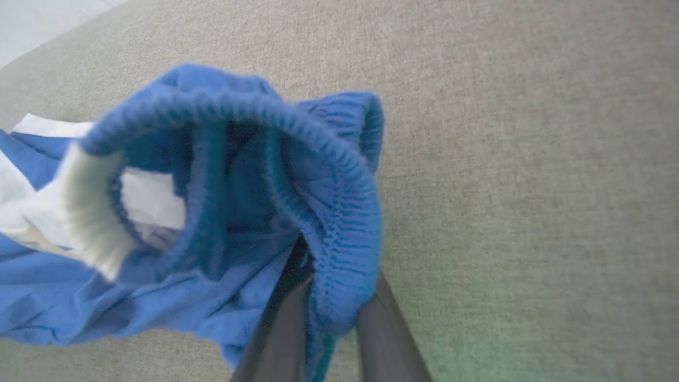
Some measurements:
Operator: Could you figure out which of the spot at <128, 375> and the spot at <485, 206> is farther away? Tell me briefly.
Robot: I think the spot at <128, 375>.
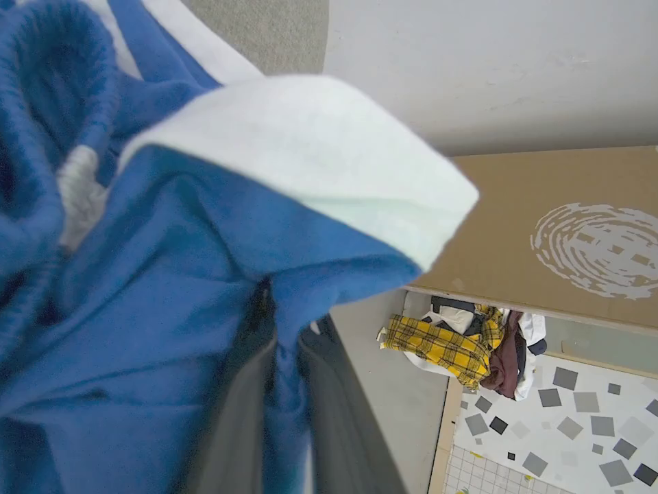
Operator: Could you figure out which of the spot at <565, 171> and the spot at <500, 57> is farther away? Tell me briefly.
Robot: I think the spot at <565, 171>.
